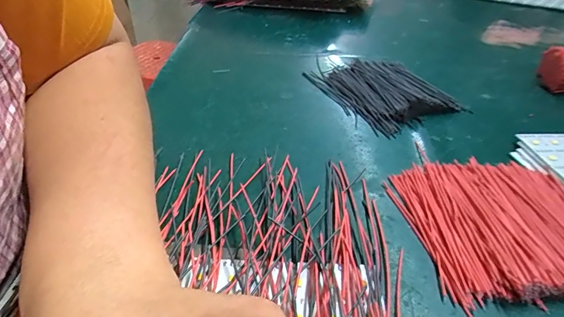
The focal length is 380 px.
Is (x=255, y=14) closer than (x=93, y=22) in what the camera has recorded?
No

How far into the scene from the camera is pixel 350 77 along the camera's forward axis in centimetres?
45.2

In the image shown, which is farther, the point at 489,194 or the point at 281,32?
the point at 281,32

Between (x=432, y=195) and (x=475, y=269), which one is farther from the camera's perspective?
(x=432, y=195)

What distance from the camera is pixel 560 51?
0.451 m

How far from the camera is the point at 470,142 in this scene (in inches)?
14.23

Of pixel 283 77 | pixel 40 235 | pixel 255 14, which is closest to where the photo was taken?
pixel 40 235

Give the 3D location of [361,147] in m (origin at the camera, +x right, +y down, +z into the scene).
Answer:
(0.073, -0.011, 0.351)

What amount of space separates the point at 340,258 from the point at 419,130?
0.630ft

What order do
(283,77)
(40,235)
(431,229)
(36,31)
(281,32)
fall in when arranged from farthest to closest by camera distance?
1. (281,32)
2. (283,77)
3. (431,229)
4. (36,31)
5. (40,235)

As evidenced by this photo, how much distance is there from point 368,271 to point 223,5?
65.7 cm

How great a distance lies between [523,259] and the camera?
227 mm

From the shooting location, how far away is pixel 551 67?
470mm

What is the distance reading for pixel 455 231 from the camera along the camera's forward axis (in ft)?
0.837

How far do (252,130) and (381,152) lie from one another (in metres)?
0.123

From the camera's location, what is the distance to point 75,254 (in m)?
0.148

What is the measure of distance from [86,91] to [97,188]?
77mm

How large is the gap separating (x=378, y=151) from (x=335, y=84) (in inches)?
5.53

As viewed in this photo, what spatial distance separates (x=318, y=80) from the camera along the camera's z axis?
18.77 inches

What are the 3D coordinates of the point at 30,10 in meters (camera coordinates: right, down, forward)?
(-0.129, -0.076, 0.195)

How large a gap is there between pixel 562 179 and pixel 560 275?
0.116 meters

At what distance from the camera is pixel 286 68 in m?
0.516

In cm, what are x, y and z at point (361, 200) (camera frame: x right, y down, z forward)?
(6.0, 3.2, 29.0)
